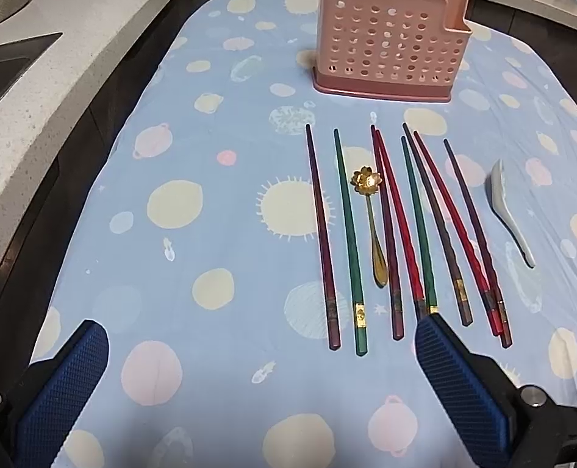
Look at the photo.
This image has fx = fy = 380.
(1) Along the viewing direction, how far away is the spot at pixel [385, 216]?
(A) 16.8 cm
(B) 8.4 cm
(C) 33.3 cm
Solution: (C) 33.3 cm
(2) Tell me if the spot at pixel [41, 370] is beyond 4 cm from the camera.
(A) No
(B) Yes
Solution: (B) Yes
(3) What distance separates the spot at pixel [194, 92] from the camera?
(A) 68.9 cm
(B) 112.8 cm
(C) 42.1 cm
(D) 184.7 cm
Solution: (C) 42.1 cm
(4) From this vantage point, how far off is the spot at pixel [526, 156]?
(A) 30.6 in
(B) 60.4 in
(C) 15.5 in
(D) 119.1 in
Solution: (C) 15.5 in
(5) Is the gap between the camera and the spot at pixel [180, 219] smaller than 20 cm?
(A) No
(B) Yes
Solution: (A) No
